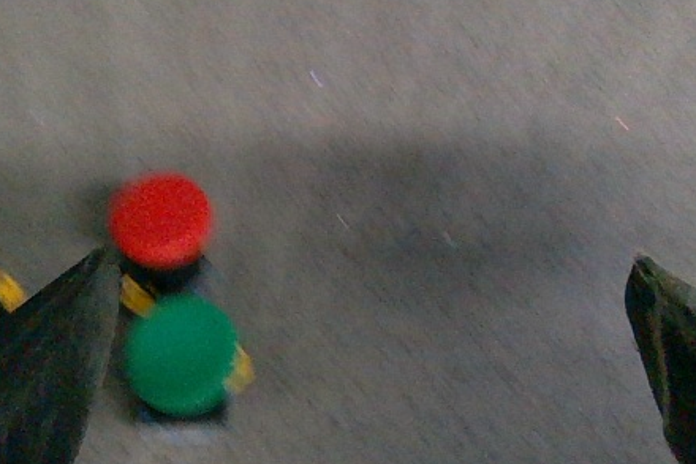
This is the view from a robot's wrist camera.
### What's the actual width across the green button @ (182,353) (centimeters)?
4.0 cm, roughly.

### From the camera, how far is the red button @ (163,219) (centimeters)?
24.4 cm.

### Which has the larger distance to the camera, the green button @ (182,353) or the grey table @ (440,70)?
Farther: the grey table

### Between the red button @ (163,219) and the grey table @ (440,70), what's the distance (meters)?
I'd say 0.263 m.

